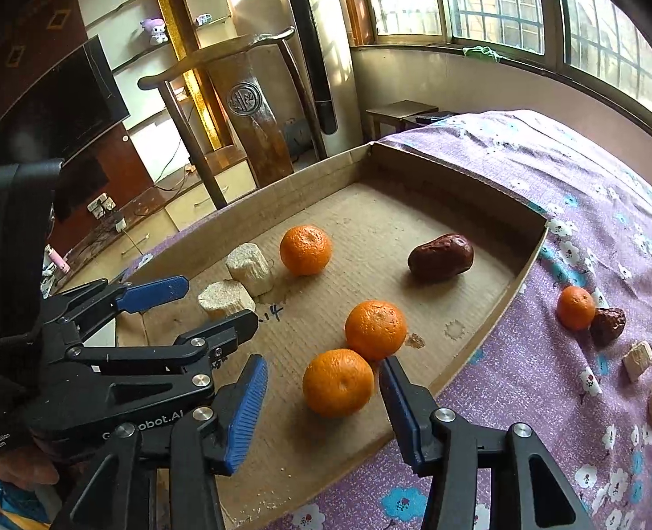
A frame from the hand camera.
[request] Give me the range from the camera to the dark red date near (x=440, y=257).
[reply] Approx. 17.2 centimeters
[request] Need to know the nearer one: the spot at (x=429, y=221) or the spot at (x=317, y=435).
[reply] The spot at (x=317, y=435)
[request] Would the shallow cardboard tray near (x=431, y=352) be more than 7.7 centimeters from the camera in this shot? Yes or no?
[reply] Yes
[request] Tell me which of the spot at (x=222, y=63) and the spot at (x=115, y=245) is more distant from the lens.
[reply] The spot at (x=115, y=245)
[request] Compute the depth of the spot at (x=188, y=218) in camera coordinates.
[reply] Approx. 154.0 centimeters
[request] dist the shallow cardboard tray near (x=431, y=352) to the dark red date near (x=440, y=257)?
[reply] Approx. 6.3 centimeters
